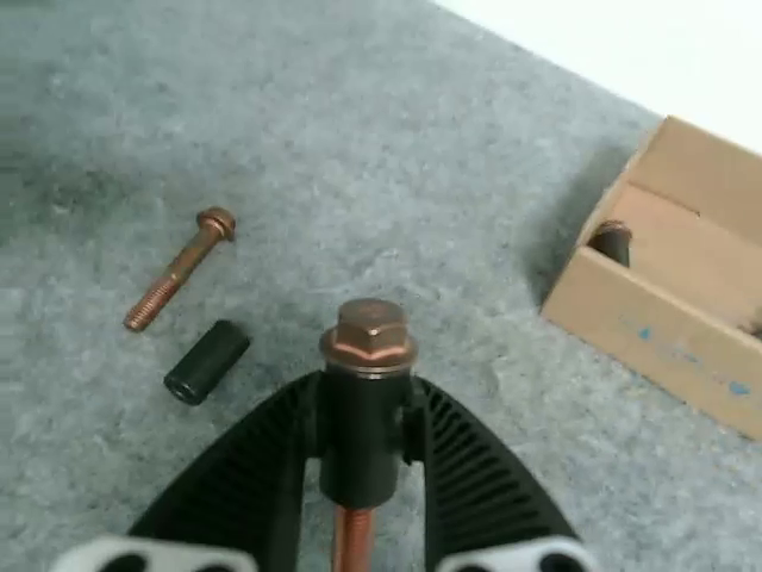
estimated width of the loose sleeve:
2 cm
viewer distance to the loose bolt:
25 cm
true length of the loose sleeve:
4 cm
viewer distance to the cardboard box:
24 cm
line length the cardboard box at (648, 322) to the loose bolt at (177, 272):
21 cm
